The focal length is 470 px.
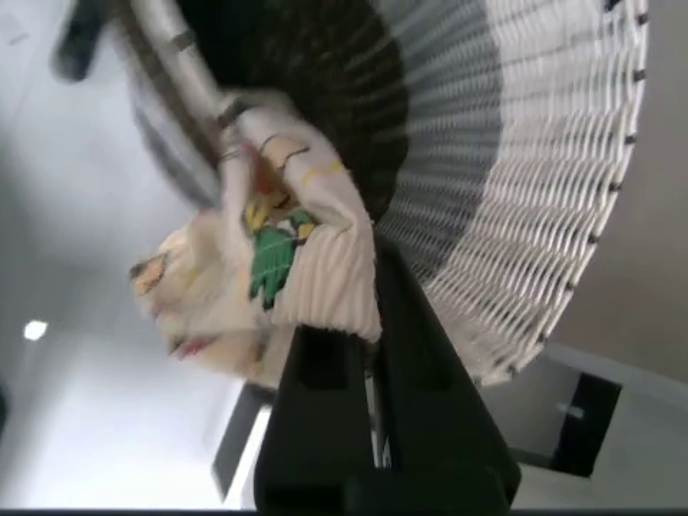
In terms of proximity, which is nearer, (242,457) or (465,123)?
(465,123)

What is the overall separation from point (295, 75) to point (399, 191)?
0.670ft

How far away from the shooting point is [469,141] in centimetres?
49.3

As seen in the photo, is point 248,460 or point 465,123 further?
point 248,460

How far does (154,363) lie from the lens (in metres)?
0.652

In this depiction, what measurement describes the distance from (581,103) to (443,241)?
0.177 metres

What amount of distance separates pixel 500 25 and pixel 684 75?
26.36 inches

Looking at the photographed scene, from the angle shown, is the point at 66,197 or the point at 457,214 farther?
the point at 66,197

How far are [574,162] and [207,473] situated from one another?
66.8 cm

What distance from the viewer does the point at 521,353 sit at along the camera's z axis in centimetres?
35.9

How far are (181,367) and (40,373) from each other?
18.2 centimetres

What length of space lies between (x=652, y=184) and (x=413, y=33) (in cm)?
61.0

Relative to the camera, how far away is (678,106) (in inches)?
34.17

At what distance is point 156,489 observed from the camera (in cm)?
68.7

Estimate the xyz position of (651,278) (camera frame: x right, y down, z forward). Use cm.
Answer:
(53.4, 3.6, 83.2)

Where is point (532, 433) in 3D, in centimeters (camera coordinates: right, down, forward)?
(40.9, 38.3, 102.9)

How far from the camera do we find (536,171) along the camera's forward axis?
1.364 feet

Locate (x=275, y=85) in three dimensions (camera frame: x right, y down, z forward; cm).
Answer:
(-9.0, -22.6, 60.2)

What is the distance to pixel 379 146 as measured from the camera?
0.609 metres

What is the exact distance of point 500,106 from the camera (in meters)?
0.456

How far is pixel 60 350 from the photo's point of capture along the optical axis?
0.594 meters
